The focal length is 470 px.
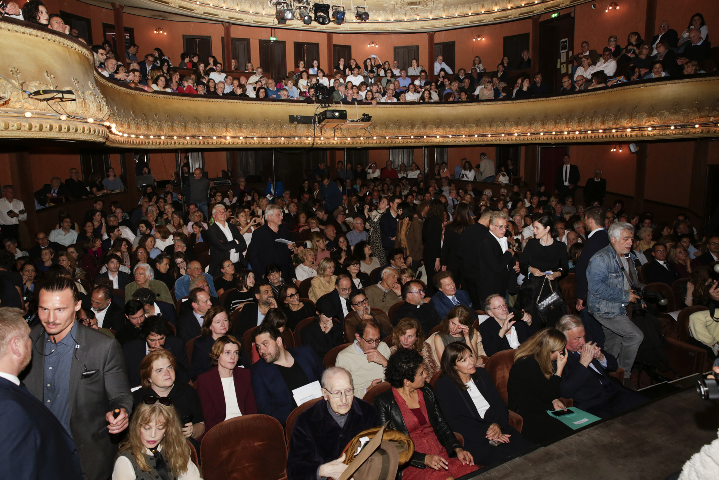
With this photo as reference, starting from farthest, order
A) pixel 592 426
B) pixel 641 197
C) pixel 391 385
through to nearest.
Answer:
1. pixel 641 197
2. pixel 391 385
3. pixel 592 426

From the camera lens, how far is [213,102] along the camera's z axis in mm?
10648

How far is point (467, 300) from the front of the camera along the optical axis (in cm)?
498

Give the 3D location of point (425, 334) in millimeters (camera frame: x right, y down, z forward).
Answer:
(665, 943, 4699)

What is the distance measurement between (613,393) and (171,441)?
324 centimetres

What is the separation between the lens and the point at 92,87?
5992 millimetres

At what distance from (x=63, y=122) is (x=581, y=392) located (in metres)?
5.89

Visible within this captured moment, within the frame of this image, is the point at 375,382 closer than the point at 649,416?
No

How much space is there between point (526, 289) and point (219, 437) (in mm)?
3321

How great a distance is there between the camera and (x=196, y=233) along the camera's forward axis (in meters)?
8.27

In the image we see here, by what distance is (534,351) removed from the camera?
139 inches

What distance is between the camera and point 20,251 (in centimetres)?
719

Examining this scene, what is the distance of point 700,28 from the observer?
8.91m

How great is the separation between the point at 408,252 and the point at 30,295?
16.0 ft

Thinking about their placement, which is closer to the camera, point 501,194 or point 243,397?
point 243,397

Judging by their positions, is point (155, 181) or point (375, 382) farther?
point (155, 181)

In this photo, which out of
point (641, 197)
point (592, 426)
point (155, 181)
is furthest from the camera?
point (155, 181)

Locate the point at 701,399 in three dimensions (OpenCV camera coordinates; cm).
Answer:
(211, 98, 289)

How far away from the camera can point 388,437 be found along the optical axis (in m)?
2.31

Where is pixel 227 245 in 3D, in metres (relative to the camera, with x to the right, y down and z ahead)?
(-1.69, 0.07, 6.02)

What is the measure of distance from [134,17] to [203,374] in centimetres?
1363

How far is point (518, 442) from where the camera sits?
3.28 meters

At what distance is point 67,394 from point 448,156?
1577 centimetres
